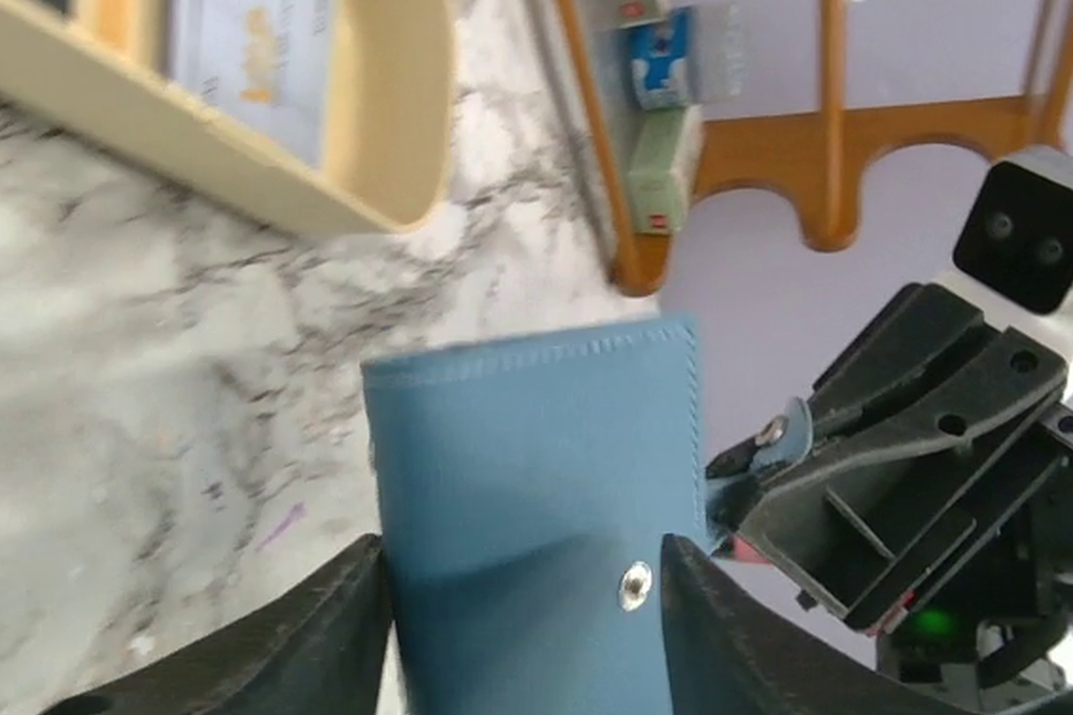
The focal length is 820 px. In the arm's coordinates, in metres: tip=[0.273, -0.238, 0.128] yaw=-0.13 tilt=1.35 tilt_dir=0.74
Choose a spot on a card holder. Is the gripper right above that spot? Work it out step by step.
Card holder: pixel (530, 498)
Spot straight below the gripper: (523, 552)
Gap right in the image ~ -0.003 m
Gap up in the image ~ 0.011 m
Image right, in the arm's axes = (cos(yaw), sin(yaw)) = (cos(-0.13), sin(-0.13)) = (0.992, -0.130)
Image up, in the arm's axes = (-sin(yaw), cos(yaw)) = (0.130, 0.992)
Move = gap right * image right + gap up * image up = -0.003 * (0.992, -0.130) + 0.011 * (0.130, 0.992) = (-0.002, 0.011) m
New position = tip + move = (0.273, -0.238) + (-0.002, 0.011) = (0.271, -0.227) m
Length of the move = sqrt((-0.002)**2 + 0.011**2) = 0.011 m
Lined up (within 0.02 m)? 0.011 < 0.02, so yes
